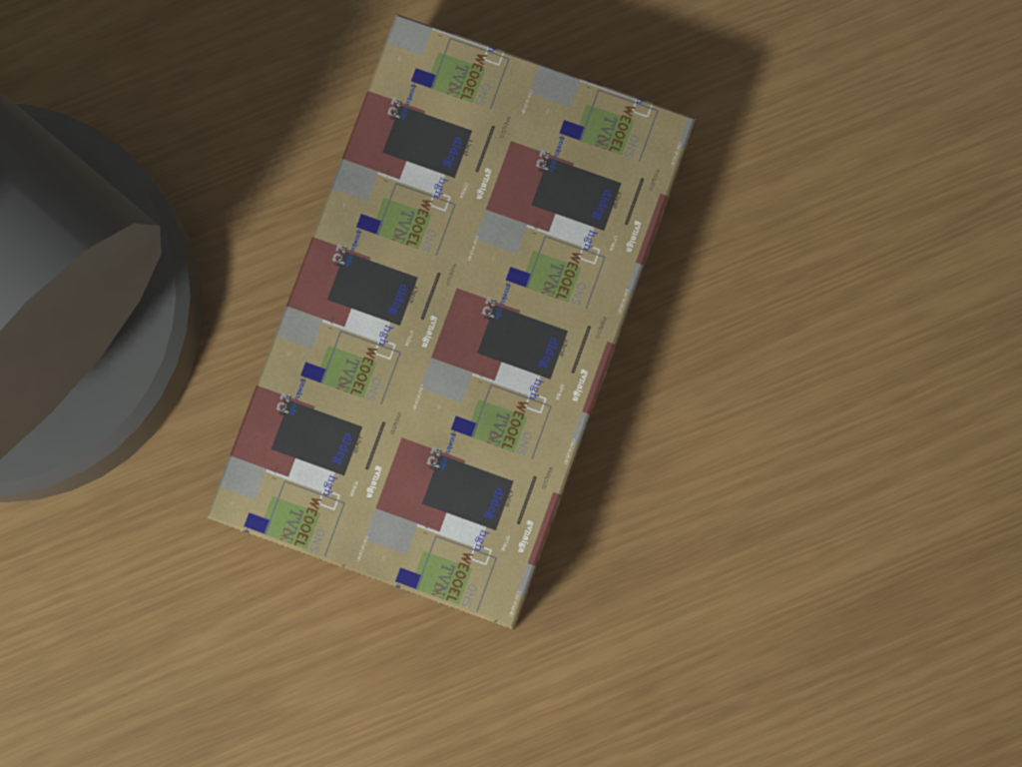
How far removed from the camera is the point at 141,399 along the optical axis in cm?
68.3

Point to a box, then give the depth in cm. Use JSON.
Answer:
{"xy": [453, 321], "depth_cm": 66.3}

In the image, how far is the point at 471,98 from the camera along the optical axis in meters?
0.671

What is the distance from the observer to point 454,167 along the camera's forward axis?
66.9cm

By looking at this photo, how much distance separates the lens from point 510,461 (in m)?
0.657

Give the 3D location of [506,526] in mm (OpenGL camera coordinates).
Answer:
(-1, -45, -655)

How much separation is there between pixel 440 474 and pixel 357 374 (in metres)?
0.041

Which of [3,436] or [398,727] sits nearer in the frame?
[3,436]

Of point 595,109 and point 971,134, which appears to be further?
point 971,134

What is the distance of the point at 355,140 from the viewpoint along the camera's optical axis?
2.199ft

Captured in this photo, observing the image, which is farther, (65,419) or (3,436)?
(65,419)

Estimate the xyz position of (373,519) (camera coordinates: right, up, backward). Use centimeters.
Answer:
(-4.3, -4.2, -65.5)

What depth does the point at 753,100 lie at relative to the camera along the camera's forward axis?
2.391 ft

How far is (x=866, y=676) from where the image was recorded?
2.311 feet

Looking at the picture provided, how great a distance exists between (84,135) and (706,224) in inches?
8.33

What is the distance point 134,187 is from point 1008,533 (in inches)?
12.36

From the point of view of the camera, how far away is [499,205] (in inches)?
26.26

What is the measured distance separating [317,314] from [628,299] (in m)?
0.098
